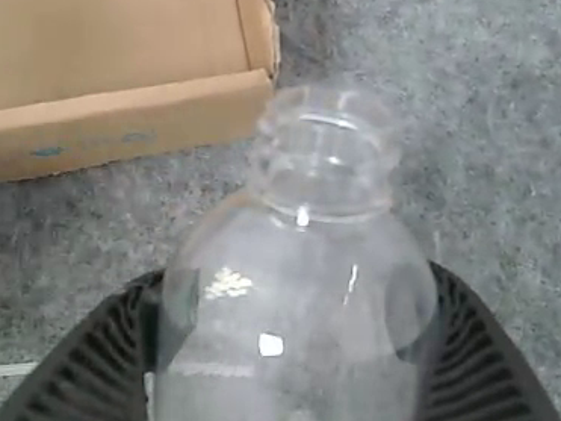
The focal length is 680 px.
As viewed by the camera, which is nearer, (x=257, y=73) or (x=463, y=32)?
(x=257, y=73)

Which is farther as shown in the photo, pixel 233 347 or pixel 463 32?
pixel 463 32

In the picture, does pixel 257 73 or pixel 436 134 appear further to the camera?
pixel 436 134

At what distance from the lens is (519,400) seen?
3.64 inches

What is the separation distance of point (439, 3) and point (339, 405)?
0.160 m

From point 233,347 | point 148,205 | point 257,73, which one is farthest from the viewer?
point 148,205

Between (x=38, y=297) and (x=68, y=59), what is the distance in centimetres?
7.4

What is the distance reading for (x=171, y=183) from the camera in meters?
0.214

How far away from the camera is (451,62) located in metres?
0.223

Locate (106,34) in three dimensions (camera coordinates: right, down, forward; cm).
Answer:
(-5.5, -5.6, 21.8)

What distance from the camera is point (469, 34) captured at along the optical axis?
0.739ft

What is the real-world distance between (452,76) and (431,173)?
0.112 ft

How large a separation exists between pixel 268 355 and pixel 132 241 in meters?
0.109

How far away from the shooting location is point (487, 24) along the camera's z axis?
0.226 metres

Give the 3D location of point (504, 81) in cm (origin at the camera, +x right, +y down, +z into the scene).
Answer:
(7.5, -4.3, 22.3)

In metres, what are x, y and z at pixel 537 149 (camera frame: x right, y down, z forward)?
(0.084, -0.020, 0.219)

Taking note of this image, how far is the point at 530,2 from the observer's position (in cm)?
22.8

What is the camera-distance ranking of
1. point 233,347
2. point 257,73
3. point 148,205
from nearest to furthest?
point 233,347, point 257,73, point 148,205

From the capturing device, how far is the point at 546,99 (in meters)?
0.222

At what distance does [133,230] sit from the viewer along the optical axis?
0.693 feet

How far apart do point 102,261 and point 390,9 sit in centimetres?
12.4

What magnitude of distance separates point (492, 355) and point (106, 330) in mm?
60

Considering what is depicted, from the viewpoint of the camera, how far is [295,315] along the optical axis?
0.111m
